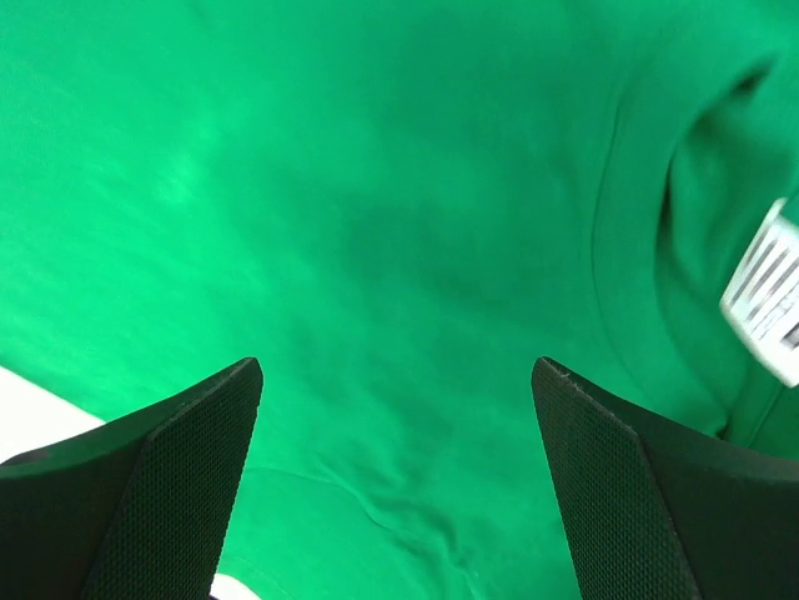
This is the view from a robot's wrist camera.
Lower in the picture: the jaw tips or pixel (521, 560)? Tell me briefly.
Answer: In the picture, pixel (521, 560) appears lower than the jaw tips.
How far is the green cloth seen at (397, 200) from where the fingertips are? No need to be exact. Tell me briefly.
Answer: About 6 cm.
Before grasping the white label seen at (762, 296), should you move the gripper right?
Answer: yes
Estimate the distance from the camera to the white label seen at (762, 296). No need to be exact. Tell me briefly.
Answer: Somewhere near 16 cm.
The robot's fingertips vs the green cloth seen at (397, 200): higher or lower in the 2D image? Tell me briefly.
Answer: In the 2D image, the robot's fingertips appear lower than the green cloth seen at (397, 200).
